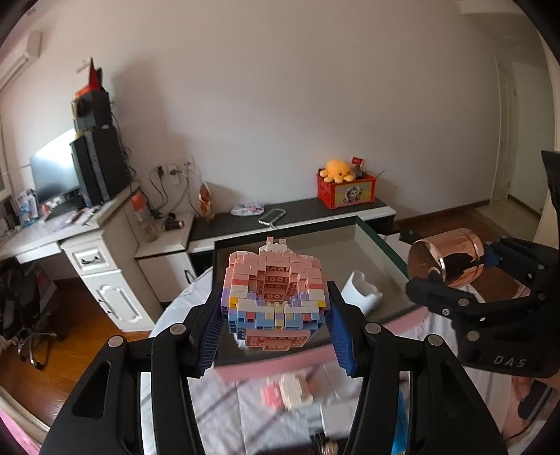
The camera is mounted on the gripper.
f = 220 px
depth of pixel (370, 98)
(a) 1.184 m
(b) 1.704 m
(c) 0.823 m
(a) 1.184 m

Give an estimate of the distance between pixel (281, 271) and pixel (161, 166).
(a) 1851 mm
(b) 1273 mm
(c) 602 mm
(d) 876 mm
(b) 1273 mm

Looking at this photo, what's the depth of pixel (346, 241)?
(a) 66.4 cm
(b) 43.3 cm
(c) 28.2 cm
(b) 43.3 cm

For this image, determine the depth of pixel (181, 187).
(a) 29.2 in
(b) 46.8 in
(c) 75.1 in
(b) 46.8 in

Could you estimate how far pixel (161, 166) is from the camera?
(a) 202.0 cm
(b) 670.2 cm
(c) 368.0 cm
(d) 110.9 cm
(d) 110.9 cm

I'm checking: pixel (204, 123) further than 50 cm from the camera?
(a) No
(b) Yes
(b) Yes

